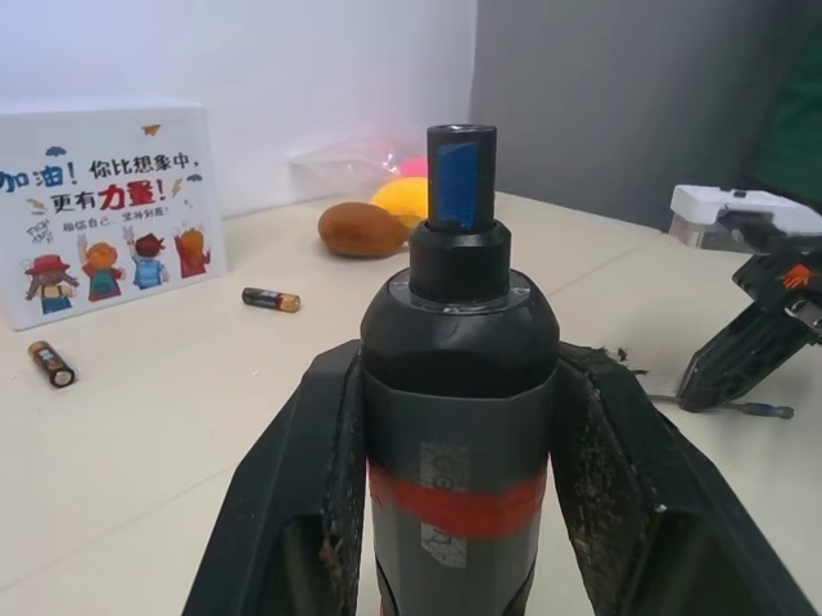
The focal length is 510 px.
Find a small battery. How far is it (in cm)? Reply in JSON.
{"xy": [261, 298], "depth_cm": 40.8}
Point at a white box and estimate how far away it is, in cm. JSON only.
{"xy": [109, 217], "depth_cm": 38.5}
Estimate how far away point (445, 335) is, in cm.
7.4
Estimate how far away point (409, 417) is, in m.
0.078
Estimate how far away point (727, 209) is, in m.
0.225
